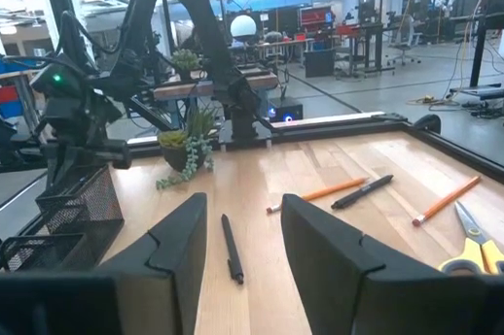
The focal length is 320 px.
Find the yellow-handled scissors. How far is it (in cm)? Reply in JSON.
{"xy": [482, 260], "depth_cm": 31.3}
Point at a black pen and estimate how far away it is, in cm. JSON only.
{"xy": [342, 203], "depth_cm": 45.1}
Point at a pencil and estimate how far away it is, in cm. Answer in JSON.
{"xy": [466, 187], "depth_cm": 45.3}
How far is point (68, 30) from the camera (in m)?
0.676
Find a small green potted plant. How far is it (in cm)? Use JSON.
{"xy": [185, 144], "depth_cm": 62.5}
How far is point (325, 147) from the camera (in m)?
0.689
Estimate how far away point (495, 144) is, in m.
2.599
